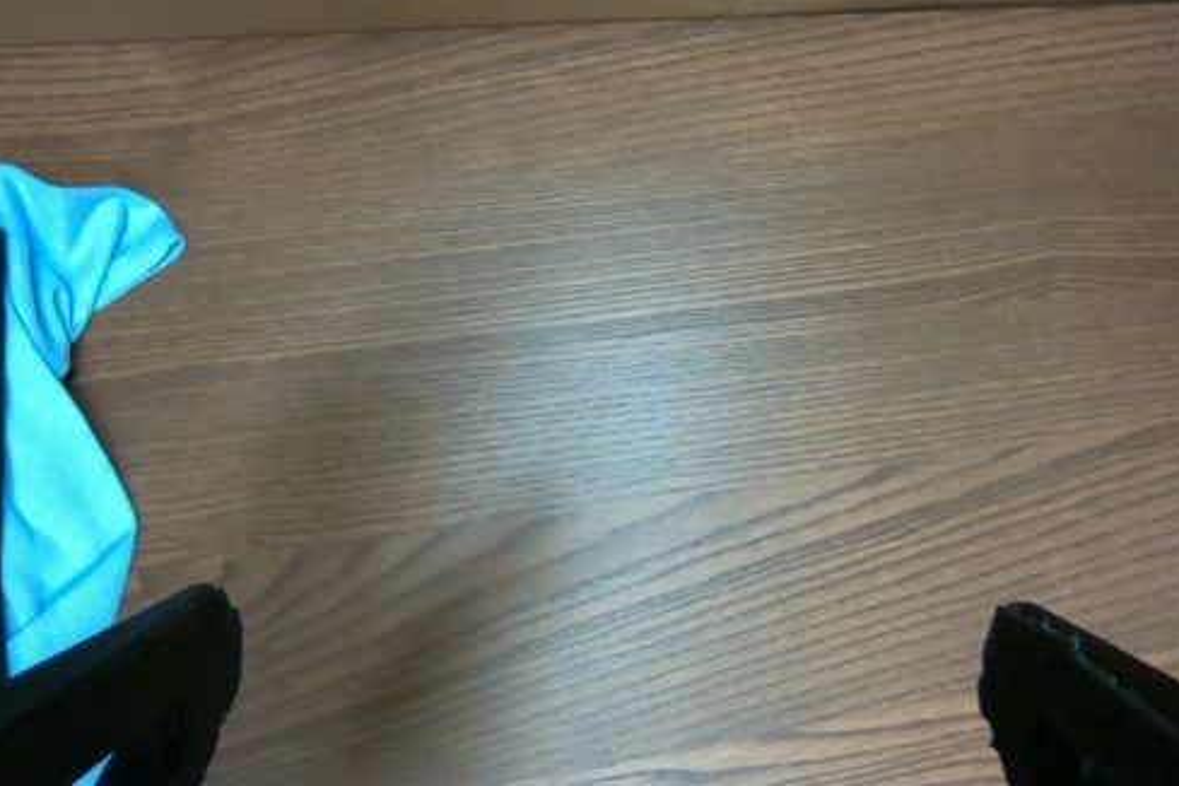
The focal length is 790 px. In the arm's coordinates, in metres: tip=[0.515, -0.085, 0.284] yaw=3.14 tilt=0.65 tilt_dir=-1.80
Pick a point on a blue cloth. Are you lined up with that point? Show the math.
Blue cloth: pixel (95, 239)
Going straight down, the gripper lands at: (506, 528)
Gap right in the picture ~ -0.192 m
Gap up in the picture ~ 0.128 m
Picture right, in the arm's axes = (cos(yaw), sin(yaw)) = (cos(3.14), sin(3.14)) = (-1.000, 0.002)
Picture up, in the arm's axes = (-sin(yaw), cos(yaw)) = (-0.002, -1.000)
Move = gap right * picture right + gap up * picture up = -0.192 * (-1.000, 0.002) + 0.128 * (-0.002, -1.000) = (0.192, -0.128) m
Target = tip + move = (0.515, -0.085) + (0.192, -0.128) = (0.707, -0.213) m
Length of the move = sqrt(0.192**2 + (-0.128)**2) = 0.231 m
Lined up (within 0.02 m)? 0.231 >= 0.02, so no
